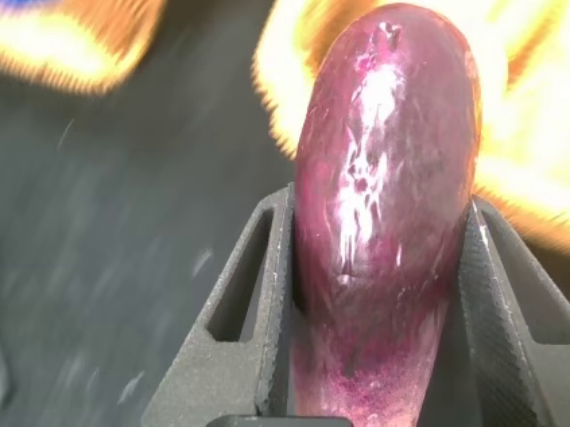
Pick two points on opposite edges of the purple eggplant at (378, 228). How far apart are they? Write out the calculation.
True size ≈ 4.0 cm
Edges: (296, 218), (460, 239)
Apparent size = √((460 - 296)² + (239 - 218)²) = 165 px
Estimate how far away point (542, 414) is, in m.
0.068
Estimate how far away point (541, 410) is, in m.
0.068
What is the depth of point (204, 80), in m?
0.235
